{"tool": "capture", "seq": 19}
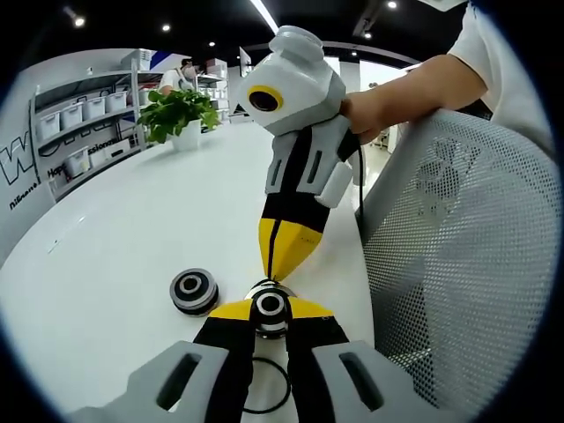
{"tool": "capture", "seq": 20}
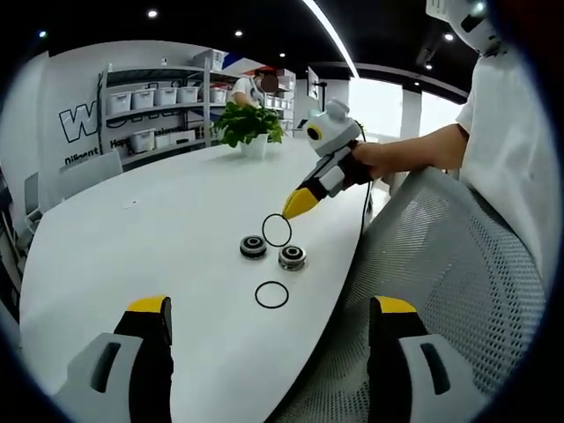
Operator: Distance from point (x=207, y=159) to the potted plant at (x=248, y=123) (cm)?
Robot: 29.2
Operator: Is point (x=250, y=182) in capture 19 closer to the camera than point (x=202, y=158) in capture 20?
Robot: yes
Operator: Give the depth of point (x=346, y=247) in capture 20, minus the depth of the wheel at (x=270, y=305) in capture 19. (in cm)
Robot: 19.3
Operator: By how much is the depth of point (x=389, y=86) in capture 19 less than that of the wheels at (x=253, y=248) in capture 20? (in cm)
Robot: 13.4
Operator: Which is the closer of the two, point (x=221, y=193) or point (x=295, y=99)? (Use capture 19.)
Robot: point (x=295, y=99)
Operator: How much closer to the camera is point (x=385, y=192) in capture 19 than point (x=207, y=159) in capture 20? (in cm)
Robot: 70.1
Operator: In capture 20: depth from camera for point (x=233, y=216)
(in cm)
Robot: 40.4
